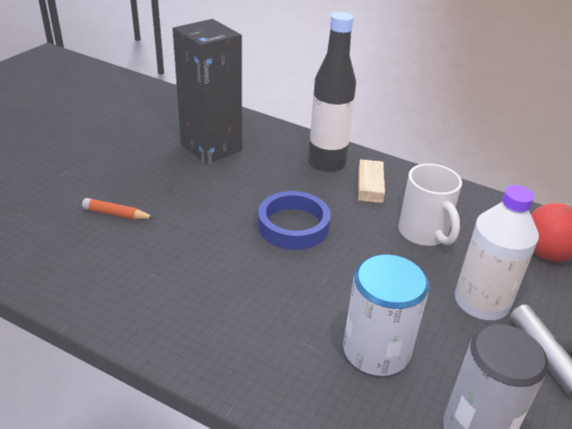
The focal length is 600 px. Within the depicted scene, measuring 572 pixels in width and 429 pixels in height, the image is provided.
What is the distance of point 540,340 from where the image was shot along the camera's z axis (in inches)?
25.13

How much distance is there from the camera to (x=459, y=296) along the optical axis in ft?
2.31

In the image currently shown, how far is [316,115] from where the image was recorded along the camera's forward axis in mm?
872

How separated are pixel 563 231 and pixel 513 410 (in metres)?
0.31

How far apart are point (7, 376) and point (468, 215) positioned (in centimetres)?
109.4

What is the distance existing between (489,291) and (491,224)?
0.08 m

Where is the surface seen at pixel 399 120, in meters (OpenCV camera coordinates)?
(0.459, -0.381, 2.406)

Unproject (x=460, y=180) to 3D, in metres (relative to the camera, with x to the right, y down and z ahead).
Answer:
(0.224, -0.044, 0.764)

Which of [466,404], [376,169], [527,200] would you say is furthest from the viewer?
[376,169]

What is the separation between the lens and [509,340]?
20.00 inches

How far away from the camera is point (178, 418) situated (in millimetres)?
1314

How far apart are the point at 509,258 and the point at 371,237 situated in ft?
0.69

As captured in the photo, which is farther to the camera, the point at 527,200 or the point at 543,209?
the point at 543,209

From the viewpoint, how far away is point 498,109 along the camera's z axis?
2529 millimetres

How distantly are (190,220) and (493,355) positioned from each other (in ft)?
1.48

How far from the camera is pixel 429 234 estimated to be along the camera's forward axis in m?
0.78

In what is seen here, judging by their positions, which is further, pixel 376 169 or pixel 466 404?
pixel 376 169

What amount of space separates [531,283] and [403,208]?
0.19 meters

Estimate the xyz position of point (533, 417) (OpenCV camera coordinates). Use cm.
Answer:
(24.8, 20.4, 58.9)

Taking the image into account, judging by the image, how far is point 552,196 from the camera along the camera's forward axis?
2.04 metres

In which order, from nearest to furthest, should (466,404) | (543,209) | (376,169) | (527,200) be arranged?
(466,404) → (527,200) → (543,209) → (376,169)

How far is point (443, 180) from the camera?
79.7 centimetres
